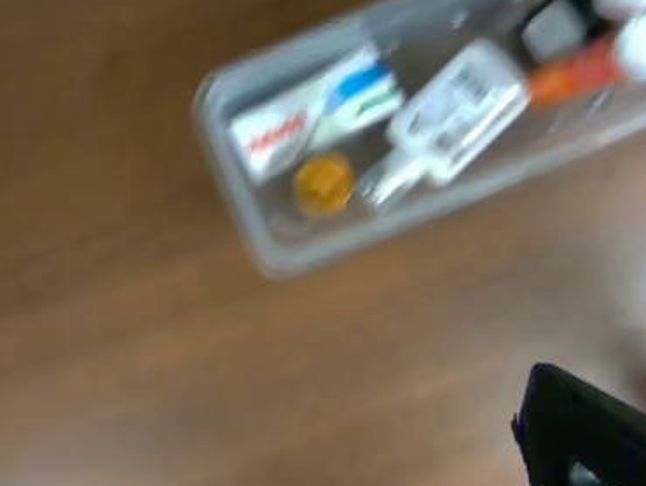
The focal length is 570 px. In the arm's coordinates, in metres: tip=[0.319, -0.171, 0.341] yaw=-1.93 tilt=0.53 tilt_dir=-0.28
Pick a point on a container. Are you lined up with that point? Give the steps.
Container: at (269, 252)
Spot straight below the gripper: (271, 273)
Offset right in the image: about -0.002 m
Offset up in the image: about 0.016 m
Image right, in the arm's axes = (cos(yaw), sin(yaw)) = (cos(-1.93), sin(-1.93)) = (-0.352, -0.936)
Image up, in the arm's axes = (-sin(yaw), cos(yaw)) = (0.936, -0.352)
Move = offset right * image right + offset up * image up = -0.002 * (-0.352, -0.936) + 0.016 * (0.936, -0.352) = (0.016, -0.004) m
Goal = tip + move = (0.319, -0.171) + (0.016, -0.004) = (0.335, -0.175) m
Length of the move = sqrt(0.016^2 + (-0.004)^2) = 0.016 m
Lined up (within 0.02 m)? 0.016 < 0.02, so yes
